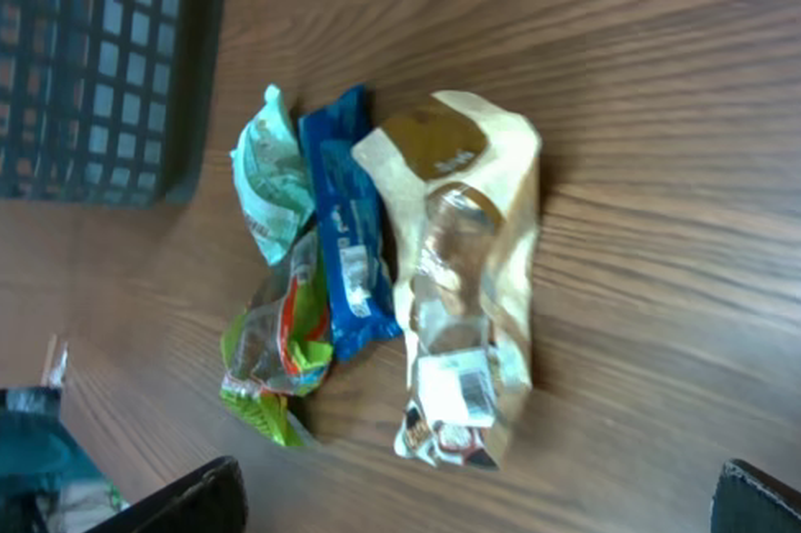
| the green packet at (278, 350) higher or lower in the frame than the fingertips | higher |
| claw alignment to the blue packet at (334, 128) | left: 4.0 inches / up: 0.8 inches |
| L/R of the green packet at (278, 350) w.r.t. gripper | left |
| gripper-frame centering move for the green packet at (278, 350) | left: 5.4 inches / down: 4.6 inches |
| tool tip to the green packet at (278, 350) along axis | 9.6 inches |
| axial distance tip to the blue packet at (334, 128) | 12.3 inches |
